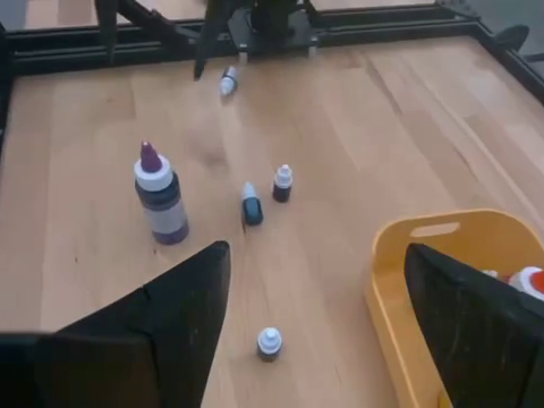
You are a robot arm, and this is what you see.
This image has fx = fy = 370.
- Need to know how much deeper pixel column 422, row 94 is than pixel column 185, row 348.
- 45.2 centimeters
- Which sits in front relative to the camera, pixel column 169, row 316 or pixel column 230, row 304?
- pixel column 169, row 316
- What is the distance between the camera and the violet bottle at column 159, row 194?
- 29.8 centimeters
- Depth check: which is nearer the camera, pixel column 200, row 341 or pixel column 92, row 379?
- pixel column 92, row 379
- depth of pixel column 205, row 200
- 39.2 centimeters
